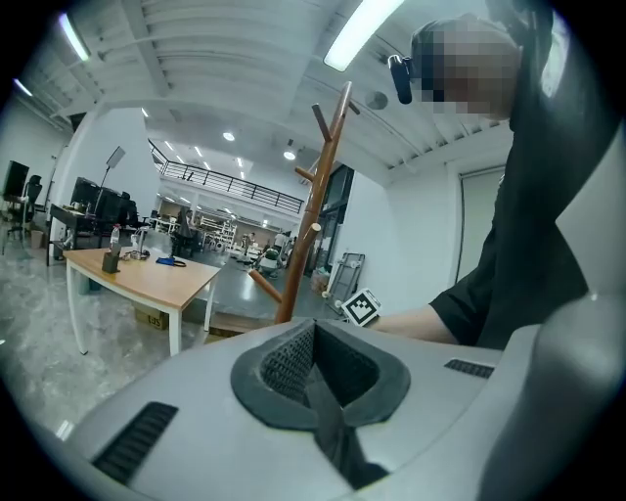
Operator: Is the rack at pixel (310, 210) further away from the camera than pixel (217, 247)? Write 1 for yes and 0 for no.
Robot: 0
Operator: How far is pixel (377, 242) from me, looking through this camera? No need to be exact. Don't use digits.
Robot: Two hundred twenty-five centimetres
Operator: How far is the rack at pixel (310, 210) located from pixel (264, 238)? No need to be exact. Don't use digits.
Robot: Five hundred sixty-five centimetres
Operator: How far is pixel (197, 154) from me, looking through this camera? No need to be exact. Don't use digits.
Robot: Three hundred ninety-seven centimetres
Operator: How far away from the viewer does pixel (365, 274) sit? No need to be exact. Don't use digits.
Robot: Two hundred twenty-nine centimetres
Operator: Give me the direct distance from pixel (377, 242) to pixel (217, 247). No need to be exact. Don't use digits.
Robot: Five hundred one centimetres
